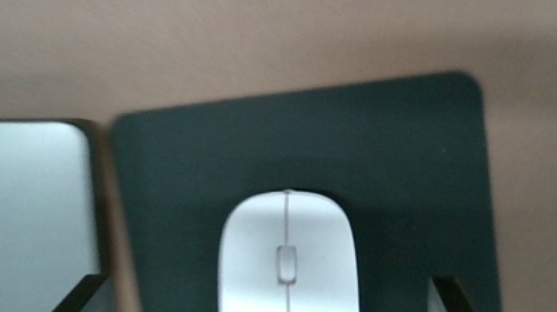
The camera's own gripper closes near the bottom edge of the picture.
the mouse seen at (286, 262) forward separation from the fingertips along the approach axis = 0.051 m
